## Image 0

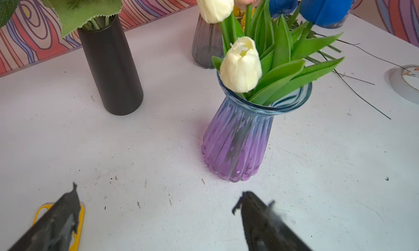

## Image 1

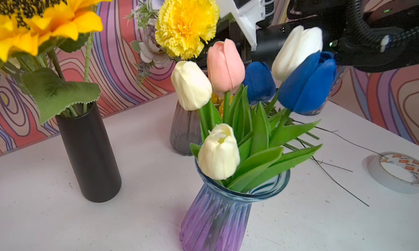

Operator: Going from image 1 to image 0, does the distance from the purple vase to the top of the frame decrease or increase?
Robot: Decrease.
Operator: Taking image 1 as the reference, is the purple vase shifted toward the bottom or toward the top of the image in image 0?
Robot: Toward the top.
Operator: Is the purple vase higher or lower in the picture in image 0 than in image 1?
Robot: Higher.
